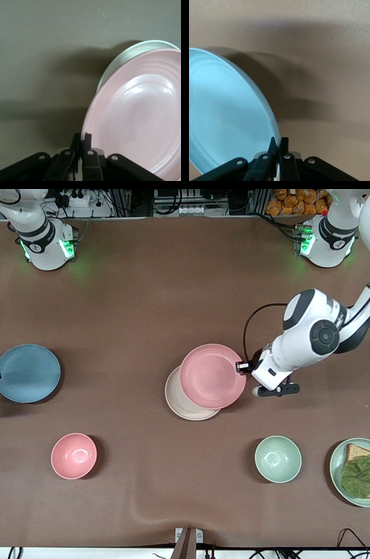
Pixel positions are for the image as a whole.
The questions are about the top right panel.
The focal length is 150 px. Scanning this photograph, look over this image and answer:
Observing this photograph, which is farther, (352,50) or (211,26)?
(211,26)

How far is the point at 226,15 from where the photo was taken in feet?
0.604

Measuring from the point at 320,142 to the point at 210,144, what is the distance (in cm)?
16.9

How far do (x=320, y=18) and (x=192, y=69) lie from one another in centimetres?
16.5

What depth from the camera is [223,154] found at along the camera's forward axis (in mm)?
227

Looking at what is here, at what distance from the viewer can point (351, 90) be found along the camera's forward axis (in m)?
0.175

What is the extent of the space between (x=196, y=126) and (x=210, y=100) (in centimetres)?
5.8

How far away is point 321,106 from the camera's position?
0.195m

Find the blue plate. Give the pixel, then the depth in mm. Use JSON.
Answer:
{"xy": [217, 113], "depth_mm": 210}

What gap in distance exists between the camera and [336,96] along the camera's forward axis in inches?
7.22

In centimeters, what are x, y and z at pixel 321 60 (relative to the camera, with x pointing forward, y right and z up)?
(17.2, 5.0, 3.6)

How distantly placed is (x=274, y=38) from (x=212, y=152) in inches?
7.67

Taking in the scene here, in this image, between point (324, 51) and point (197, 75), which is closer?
point (324, 51)

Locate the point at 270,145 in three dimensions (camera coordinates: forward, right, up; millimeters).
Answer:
(142, -9, -53)

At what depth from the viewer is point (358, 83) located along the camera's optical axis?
0.169 meters

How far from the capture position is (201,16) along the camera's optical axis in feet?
0.636

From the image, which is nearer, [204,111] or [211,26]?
[211,26]

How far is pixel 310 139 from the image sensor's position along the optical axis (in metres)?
0.222
